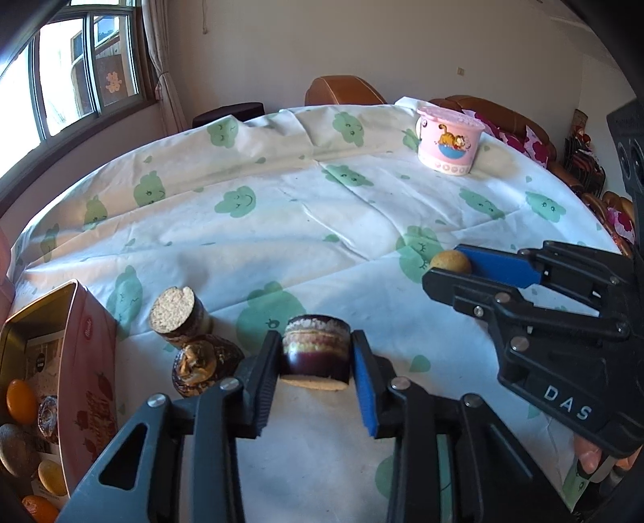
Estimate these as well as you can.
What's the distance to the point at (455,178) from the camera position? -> 11.1in
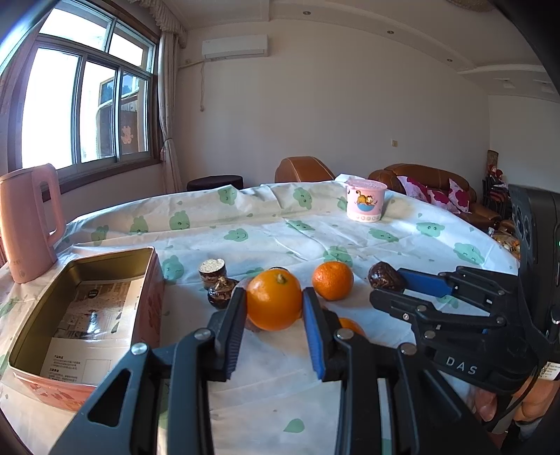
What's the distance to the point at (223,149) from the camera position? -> 91.8in
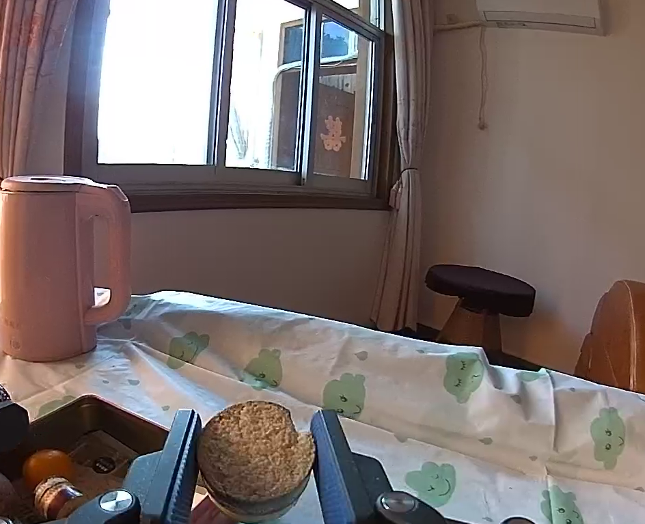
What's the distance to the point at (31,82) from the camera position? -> 31.1in
